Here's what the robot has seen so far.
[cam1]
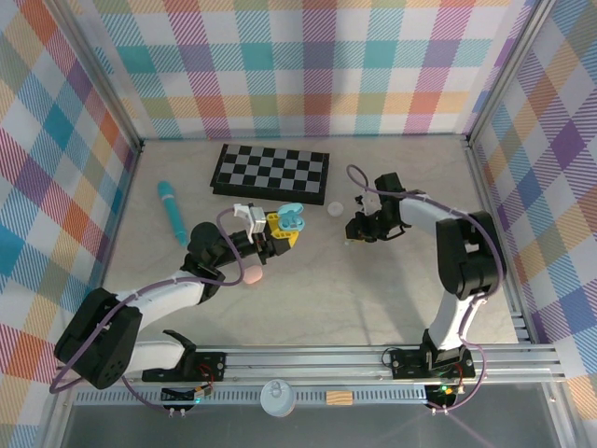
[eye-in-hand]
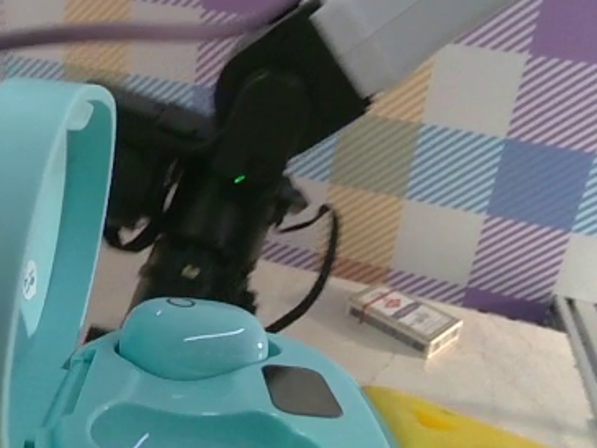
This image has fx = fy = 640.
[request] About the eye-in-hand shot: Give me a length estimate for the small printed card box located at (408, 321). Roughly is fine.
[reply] 9 centimeters.
